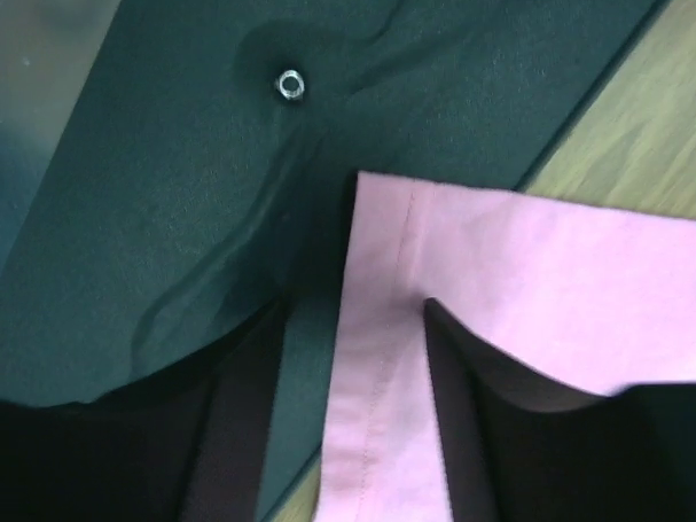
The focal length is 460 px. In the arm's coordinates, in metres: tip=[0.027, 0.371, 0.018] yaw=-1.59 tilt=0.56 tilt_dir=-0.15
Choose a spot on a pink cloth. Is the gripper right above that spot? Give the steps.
Pink cloth: at (610, 298)
Where the gripper would land: (353, 306)
Error right in the picture ≈ 0.087 m
Error up in the picture ≈ 0.001 m
Picture right, in the arm's axes = (cos(yaw), sin(yaw)) = (cos(-1.59), sin(-1.59)) = (-0.019, -1.000)
Picture up, in the arm's axes = (-sin(yaw), cos(yaw)) = (1.000, -0.019)
Move = error right * picture right + error up * picture up = 0.087 * (-0.019, -1.000) + 0.001 * (1.000, -0.019) = (-0.001, -0.087) m
Goal = tip + move = (0.027, 0.371) + (-0.001, -0.087) = (0.026, 0.284) m
Distance to move = sqrt((-0.001)^2 + (-0.087)^2) = 0.087 m
Lined up (within 0.02 m)? 0.087 >= 0.02, so no
